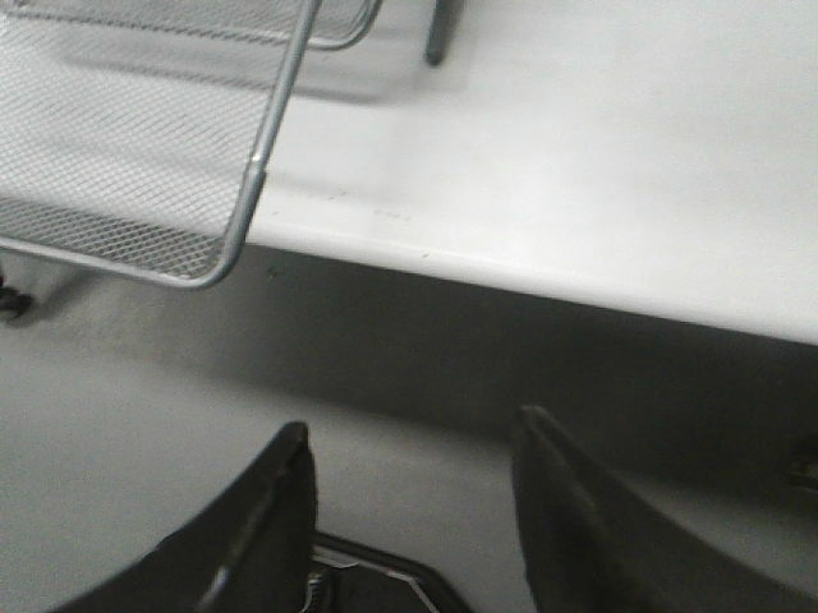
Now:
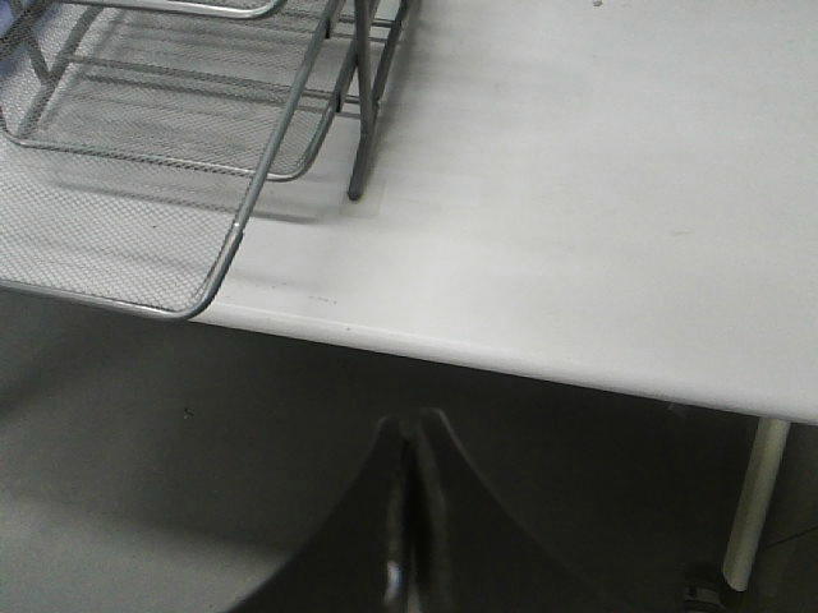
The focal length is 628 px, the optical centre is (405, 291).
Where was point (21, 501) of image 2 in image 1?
[126, 359]
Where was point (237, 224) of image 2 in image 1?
[257, 156]
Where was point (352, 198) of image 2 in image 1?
[431, 63]
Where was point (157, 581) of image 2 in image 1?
[258, 435]
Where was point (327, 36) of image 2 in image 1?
out of view
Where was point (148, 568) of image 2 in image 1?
[249, 423]
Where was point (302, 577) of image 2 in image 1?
on the gripper
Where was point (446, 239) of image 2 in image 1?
[560, 121]
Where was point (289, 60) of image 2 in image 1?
out of view
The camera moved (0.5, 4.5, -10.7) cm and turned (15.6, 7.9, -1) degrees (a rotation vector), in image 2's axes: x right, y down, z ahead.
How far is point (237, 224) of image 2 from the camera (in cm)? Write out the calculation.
Same point in image 1: (257, 156)
Lens distortion: small
With the camera's turn undone = (257, 156) rotated by (-15.6, -7.9, 1) degrees = (167, 324)
Parallax in y = 324 - 224 = 100 px
Pixels from centre = 324 - 291 = 33 px
Depth = (focal length * move down - pixels from centre * move ahead) / parallax = (628 * 4.5 - 33 * (-10.7)) / 100 = (2826 - (-353.1)) / 100 = 3179.1 / 100 = 31.8 cm
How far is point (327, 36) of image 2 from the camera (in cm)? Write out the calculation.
Same point in image 1: out of view, so can't triangulate
Depth by eye ~ 39.5 cm
